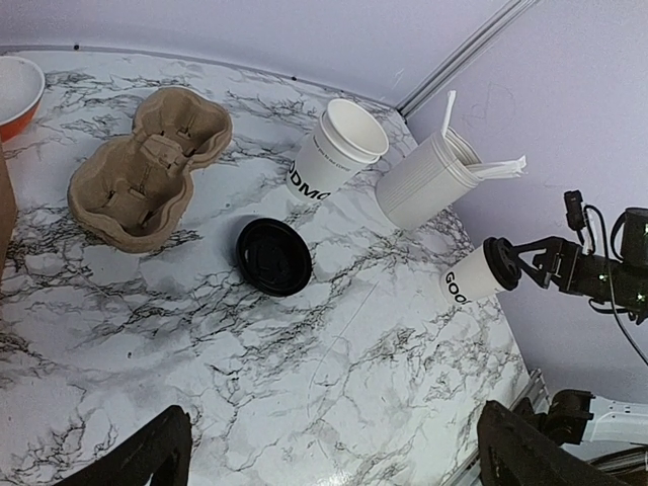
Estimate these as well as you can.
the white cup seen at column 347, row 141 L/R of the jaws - Right
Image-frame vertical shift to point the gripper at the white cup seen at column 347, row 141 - Up
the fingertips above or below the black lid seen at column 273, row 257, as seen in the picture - Below
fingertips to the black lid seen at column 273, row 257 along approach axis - 281 millimetres
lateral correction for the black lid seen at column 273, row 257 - Left
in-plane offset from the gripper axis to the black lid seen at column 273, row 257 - Left: 66 millimetres, down: 80 millimetres
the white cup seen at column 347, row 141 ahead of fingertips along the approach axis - 307 millimetres
